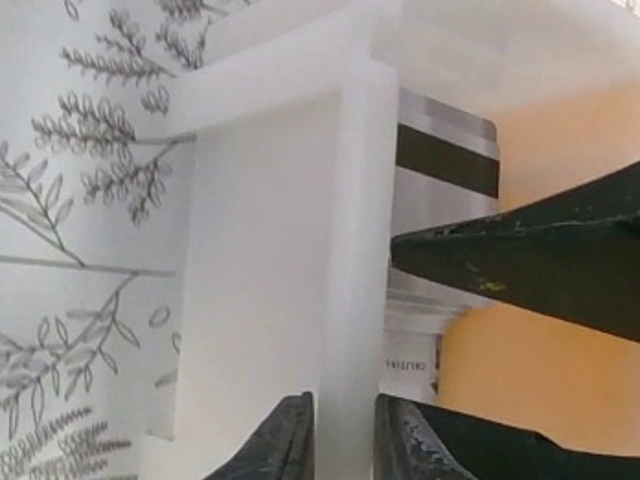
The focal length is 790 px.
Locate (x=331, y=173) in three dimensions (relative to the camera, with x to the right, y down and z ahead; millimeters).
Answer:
(3, -13, 160)

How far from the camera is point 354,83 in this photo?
0.150m

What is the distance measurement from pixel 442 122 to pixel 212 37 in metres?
0.068

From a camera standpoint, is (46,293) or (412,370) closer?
(46,293)

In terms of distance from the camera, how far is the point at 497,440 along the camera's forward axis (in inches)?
5.83

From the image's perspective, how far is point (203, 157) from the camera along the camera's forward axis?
0.686 feet

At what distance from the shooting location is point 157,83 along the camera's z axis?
0.688 ft

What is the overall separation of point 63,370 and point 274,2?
10.0 centimetres

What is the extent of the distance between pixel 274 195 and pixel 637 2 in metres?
0.255

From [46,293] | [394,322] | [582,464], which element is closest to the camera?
[582,464]

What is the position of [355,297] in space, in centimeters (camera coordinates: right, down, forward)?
(0.7, 1.1, 14.3)

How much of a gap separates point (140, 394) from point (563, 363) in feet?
0.403

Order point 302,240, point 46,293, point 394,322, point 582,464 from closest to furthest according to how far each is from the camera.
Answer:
point 582,464 < point 302,240 < point 46,293 < point 394,322

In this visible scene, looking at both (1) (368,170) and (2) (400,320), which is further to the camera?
(2) (400,320)

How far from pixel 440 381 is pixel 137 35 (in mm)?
140

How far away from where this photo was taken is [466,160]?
0.236 m

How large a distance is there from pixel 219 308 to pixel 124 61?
66mm

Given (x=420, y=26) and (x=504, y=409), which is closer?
(x=420, y=26)

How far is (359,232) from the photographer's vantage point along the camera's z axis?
0.476ft

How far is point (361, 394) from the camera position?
14.2cm

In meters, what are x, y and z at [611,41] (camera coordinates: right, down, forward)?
(0.073, -0.049, 0.199)

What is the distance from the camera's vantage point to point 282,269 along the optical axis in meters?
0.175

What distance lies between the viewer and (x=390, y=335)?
24.0 centimetres
